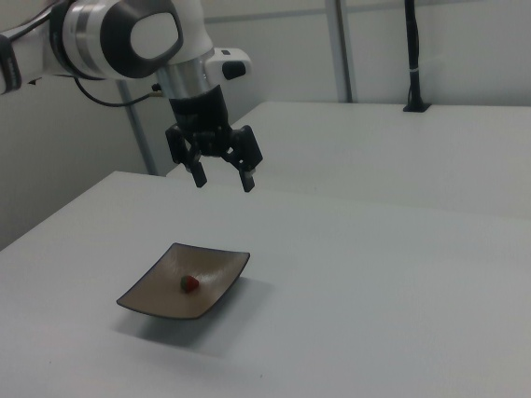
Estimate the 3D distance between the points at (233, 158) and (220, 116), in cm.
6.6
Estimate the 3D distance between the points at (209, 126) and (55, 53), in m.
0.21
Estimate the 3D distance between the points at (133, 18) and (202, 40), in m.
0.12
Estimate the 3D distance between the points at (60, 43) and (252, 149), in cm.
28.4
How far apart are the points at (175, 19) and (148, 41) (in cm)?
5.4
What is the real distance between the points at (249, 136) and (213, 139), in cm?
5.6
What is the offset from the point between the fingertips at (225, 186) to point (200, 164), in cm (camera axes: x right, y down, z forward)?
-4.1, -3.6, 0.7
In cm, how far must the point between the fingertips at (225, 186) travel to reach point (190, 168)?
6.2
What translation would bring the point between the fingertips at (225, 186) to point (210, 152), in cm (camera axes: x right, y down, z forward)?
-1.6, -4.9, -4.7
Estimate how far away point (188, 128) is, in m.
0.80
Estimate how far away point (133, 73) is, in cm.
67.5
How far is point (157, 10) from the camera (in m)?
0.67
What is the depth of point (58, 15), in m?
0.69
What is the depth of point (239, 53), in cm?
79.3
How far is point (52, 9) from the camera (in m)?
0.70
